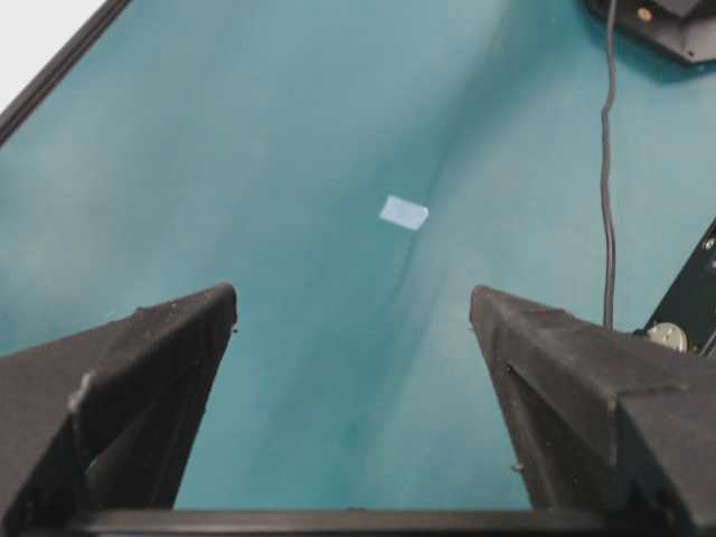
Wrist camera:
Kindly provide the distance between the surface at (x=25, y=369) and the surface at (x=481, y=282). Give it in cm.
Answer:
37.4 cm
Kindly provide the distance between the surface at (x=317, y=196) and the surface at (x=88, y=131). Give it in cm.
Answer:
13.7 cm
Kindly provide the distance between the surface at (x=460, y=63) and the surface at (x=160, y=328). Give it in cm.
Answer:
44.3 cm
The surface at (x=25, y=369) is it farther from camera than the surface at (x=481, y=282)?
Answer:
no
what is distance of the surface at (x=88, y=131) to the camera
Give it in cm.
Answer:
42.0 cm
